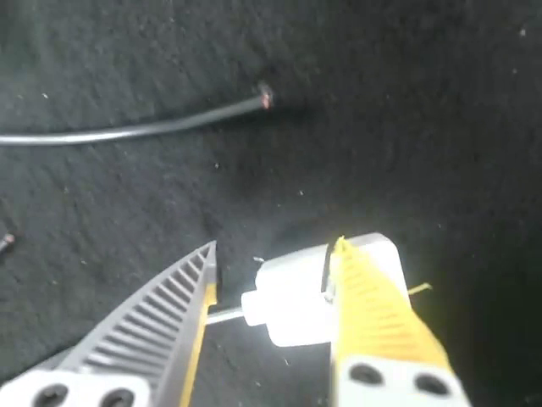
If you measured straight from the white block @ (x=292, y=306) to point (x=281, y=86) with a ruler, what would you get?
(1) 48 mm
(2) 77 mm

2

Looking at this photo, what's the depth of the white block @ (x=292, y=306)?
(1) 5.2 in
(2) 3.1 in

1

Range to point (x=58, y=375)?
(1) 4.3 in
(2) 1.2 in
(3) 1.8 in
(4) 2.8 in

4

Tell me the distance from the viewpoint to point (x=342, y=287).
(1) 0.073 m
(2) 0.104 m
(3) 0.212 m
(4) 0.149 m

2

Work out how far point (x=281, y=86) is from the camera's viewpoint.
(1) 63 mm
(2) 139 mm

2

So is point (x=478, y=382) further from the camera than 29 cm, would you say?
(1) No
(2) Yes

1

